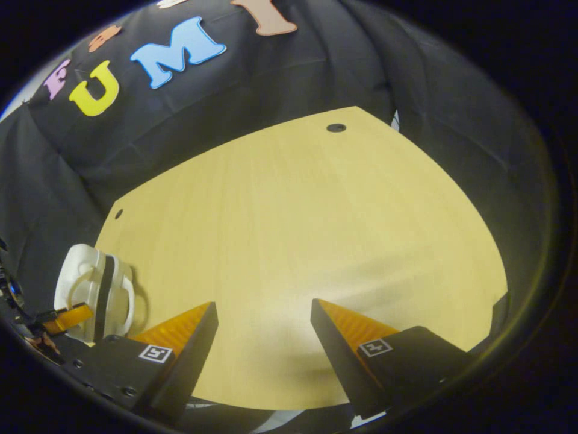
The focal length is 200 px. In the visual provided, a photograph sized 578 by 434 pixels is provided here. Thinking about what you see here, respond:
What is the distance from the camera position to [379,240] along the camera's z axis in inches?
10.16

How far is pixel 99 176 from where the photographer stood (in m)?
0.61

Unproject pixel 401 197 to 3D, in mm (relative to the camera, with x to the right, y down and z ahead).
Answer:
(192, -38, 289)

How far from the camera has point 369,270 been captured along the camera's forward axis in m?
0.24

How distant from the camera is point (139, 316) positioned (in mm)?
267

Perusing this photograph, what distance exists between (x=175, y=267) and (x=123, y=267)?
14.7cm

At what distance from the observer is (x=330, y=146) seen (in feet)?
1.38

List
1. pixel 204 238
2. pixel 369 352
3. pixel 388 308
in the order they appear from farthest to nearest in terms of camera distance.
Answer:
pixel 204 238
pixel 388 308
pixel 369 352

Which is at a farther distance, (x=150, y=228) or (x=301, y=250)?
(x=150, y=228)

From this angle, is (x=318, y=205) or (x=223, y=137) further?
(x=223, y=137)

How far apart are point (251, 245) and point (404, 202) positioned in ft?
0.89

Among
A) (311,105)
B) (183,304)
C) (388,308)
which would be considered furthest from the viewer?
(311,105)

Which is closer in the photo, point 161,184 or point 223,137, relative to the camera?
point 161,184

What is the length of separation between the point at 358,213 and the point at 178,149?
775 mm

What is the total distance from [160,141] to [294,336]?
2.962ft

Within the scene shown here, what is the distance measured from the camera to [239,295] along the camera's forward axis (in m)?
0.26

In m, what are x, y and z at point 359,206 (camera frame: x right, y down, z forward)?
(0.115, -0.020, 0.302)

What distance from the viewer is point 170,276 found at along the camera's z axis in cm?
31.5

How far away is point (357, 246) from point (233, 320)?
21.6cm

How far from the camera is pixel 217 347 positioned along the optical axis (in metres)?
0.21

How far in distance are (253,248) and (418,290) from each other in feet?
0.86

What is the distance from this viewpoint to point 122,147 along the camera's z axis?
60.9cm

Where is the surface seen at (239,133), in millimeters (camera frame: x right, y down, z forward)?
(-184, -376, 683)
